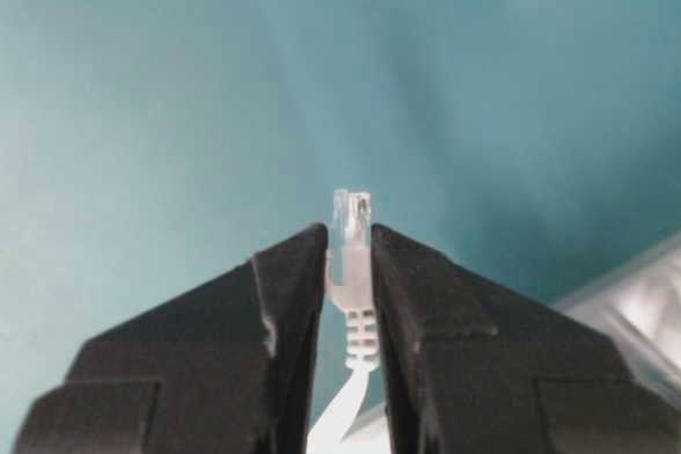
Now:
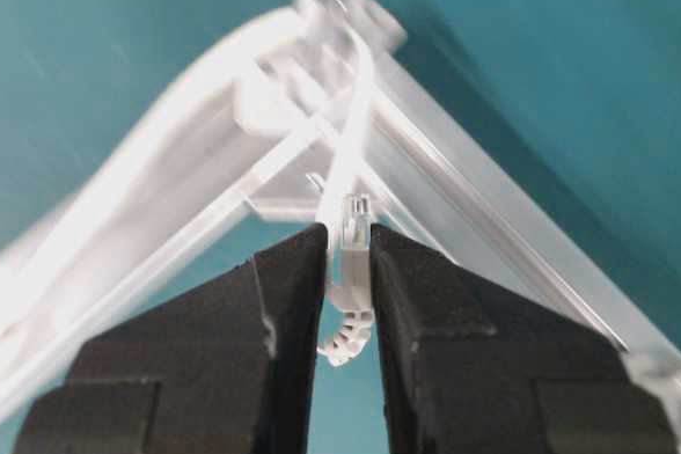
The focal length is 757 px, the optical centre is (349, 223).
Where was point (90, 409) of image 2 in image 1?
on the gripper
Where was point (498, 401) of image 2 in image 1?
on the gripper
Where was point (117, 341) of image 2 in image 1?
on the gripper
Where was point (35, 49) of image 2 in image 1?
out of view
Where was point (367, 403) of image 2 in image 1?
out of view
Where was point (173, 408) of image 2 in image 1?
on the gripper
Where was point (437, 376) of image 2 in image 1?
on the gripper
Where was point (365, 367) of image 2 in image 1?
out of view
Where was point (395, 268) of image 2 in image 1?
on the gripper
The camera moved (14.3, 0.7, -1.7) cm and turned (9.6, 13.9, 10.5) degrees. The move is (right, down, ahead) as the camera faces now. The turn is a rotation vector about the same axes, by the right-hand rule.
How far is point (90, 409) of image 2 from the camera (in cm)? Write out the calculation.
In image 1: it moves with the camera, so can't triangulate
Estimated depth ≈ 7.4 cm
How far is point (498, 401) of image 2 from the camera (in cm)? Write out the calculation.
In image 1: it moves with the camera, so can't triangulate
Estimated depth ≈ 7.7 cm
